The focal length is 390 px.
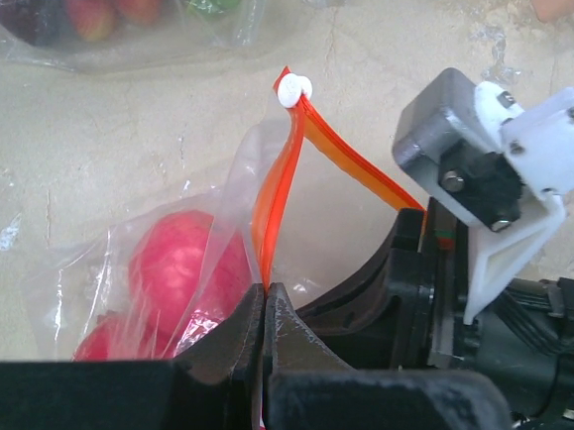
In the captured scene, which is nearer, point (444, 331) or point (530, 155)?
point (530, 155)

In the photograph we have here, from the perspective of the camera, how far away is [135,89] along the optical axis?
304 mm

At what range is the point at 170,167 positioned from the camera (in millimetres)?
301

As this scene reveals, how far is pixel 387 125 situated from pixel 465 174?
0.227 metres

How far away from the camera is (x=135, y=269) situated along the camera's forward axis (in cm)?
24.6

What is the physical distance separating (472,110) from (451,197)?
0.026 meters

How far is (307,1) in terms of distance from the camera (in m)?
0.327

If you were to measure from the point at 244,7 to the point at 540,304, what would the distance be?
0.818 feet

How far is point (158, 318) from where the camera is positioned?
0.228m

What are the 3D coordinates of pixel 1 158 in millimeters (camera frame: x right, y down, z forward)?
(-214, -43, 288)

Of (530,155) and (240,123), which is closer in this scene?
(530,155)

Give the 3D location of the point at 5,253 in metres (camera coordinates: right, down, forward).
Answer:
(-0.208, 0.028, 0.282)

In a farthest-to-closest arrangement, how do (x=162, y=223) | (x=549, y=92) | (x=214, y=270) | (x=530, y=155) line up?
(x=549, y=92) → (x=162, y=223) → (x=214, y=270) → (x=530, y=155)

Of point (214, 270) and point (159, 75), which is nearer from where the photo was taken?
point (214, 270)

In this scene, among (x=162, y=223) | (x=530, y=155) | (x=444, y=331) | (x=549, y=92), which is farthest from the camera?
(x=549, y=92)

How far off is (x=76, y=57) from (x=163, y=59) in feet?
0.213

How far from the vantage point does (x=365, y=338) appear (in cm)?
16.5

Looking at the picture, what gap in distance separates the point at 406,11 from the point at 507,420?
37.3 centimetres

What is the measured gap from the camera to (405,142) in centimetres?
11.5

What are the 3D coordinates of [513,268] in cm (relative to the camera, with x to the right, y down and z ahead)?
(7.3, 1.7, 12.3)

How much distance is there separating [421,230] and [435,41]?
245mm

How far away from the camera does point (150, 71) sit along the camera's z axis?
30.7cm

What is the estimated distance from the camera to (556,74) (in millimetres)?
348
